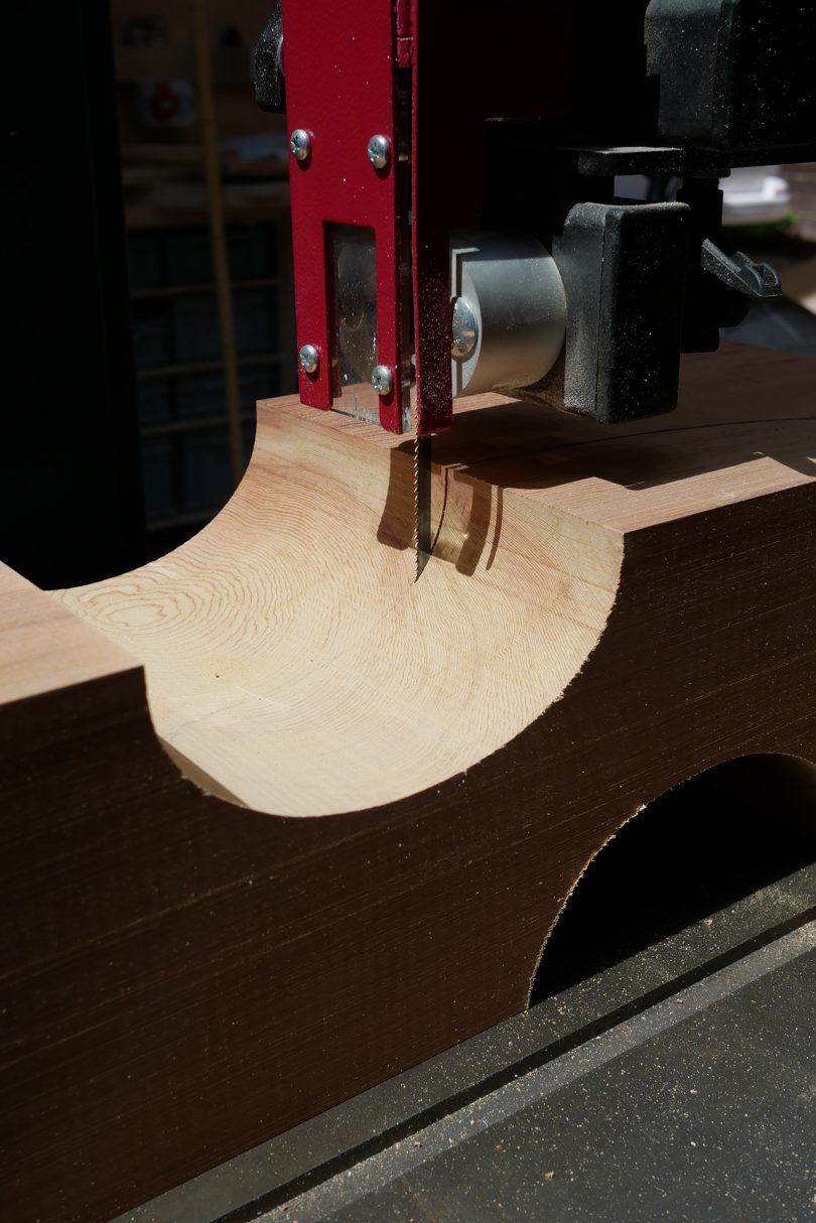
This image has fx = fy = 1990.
Please report the distance between the lens and the black adjustment knob seen at (740,272). (in inches) No need to be exact. Reply in plain English.
Approximately 32 in.
From the camera, how far is the point at (435,128), in inches? No need to be exact. Reply in plain English.
About 29 in from the camera.
Next, the distance between the point at (458,276) and the black adjustment knob seen at (740,272). (in inches) No need to be exact. Reply in plain English.
Best guess: 5 in.
Judging from the image, how far is the point at (778,636) from the point at (208,982), in inches? No need to be exact. Reply in plain English.
About 11 in, straight-line.
depth from camera for the point at (208,982)
(in inches) No need to be exact. Reply in plain English.
The point at (208,982) sits about 28 in away.
In this picture, how far from the camera is the point at (778,636), in inches? No need to be exact. Reply in plain English.
Estimated at 33 in.
